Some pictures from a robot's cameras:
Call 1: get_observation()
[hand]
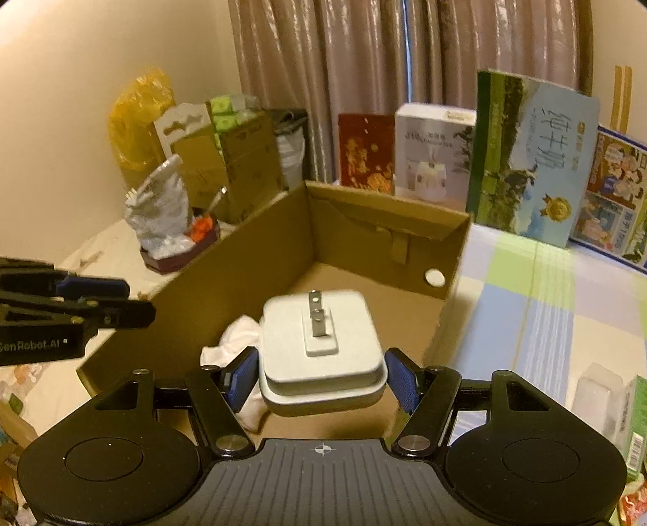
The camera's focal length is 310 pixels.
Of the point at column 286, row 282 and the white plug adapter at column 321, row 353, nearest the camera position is the white plug adapter at column 321, row 353.
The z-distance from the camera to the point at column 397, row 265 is thirty-eight centimetres.
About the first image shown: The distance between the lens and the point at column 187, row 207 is one hundred six centimetres.
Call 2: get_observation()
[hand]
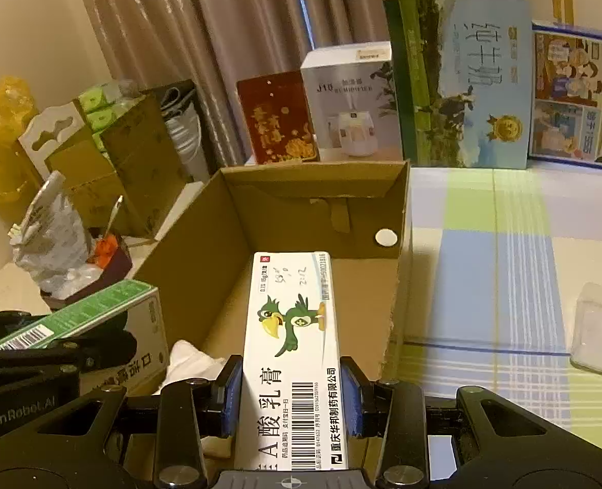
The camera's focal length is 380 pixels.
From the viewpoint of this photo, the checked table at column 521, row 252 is forty-one centimetres away.
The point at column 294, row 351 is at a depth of fourteen centimetres.
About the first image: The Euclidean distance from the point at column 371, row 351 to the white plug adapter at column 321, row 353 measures two centimetres.
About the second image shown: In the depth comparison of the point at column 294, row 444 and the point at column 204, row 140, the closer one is the point at column 294, row 444.
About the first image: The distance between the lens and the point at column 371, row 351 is twelve centimetres.
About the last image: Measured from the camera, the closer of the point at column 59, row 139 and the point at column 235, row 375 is the point at column 235, row 375.
